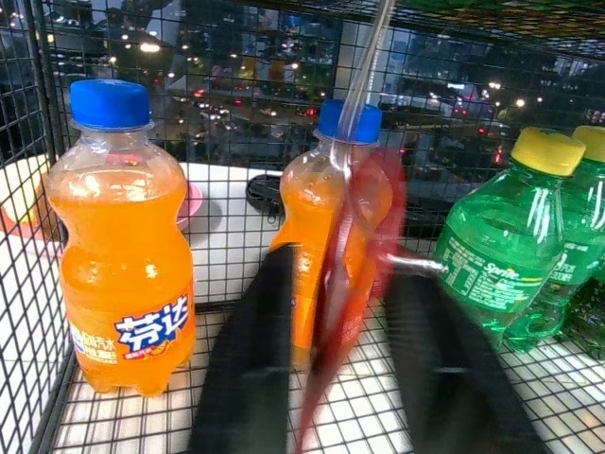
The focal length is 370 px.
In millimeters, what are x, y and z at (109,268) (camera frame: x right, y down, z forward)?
(-93, 20, 178)

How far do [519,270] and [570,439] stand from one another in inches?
4.97

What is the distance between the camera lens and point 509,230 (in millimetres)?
210

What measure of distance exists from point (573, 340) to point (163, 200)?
1.173 ft

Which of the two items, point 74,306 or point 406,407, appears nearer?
point 406,407

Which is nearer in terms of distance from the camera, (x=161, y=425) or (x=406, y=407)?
(x=406, y=407)

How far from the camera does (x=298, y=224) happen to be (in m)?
0.208

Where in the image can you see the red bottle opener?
(333, 312)

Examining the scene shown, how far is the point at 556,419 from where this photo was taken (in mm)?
250

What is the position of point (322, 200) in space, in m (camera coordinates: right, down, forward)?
(0.010, -0.014, 0.197)

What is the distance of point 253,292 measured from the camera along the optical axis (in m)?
0.076

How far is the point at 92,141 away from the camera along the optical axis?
16.2 cm

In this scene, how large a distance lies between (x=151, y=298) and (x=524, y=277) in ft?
0.673

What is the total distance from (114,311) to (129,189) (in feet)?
0.213

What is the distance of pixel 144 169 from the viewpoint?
0.168 metres

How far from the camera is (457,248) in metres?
0.226

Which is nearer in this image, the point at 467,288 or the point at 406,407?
the point at 406,407

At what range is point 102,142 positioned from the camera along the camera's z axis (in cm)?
16.1
